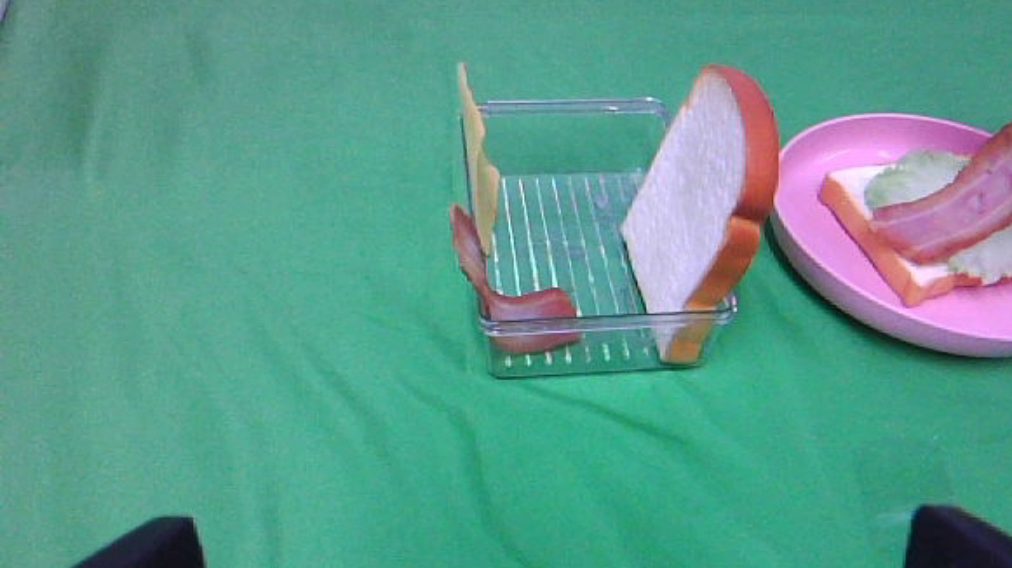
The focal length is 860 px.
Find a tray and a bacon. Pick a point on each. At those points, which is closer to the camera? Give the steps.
Tray: pixel (570, 157), depth ≈ 58.3 cm
Bacon: pixel (1007, 175), depth ≈ 46.3 cm
Depths: 46.3 < 58.3
Closer: bacon
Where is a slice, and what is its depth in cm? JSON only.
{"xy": [690, 230], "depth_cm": 44.2}
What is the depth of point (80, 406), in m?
0.432
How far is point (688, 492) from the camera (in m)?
0.423
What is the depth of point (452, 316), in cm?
48.9
